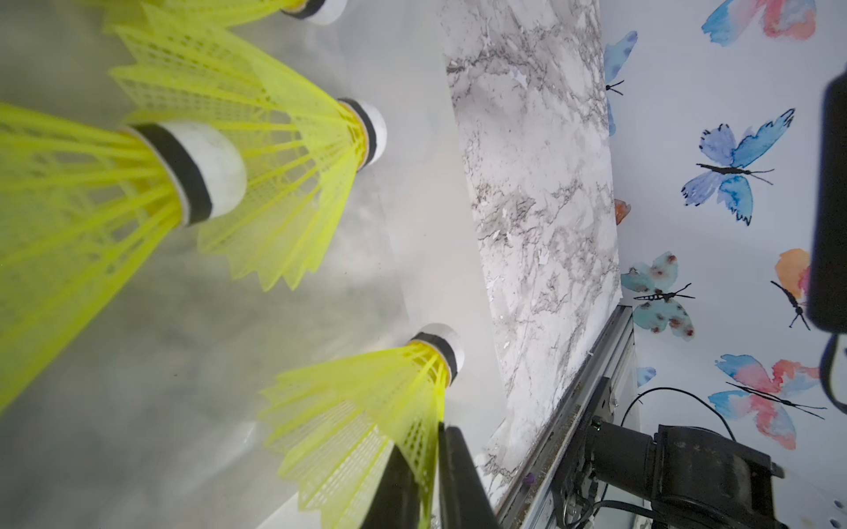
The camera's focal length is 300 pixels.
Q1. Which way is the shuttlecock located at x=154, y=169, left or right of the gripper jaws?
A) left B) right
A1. A) left

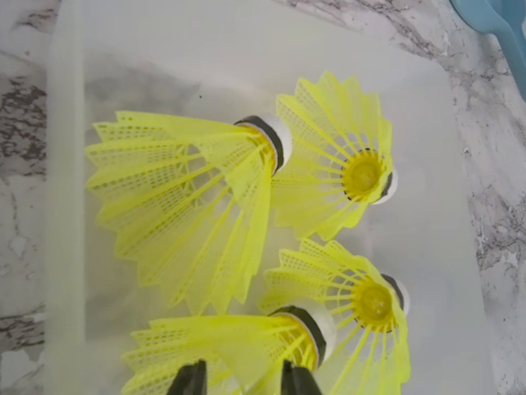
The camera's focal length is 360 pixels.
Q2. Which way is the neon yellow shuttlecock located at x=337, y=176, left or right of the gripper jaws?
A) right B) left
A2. A) right

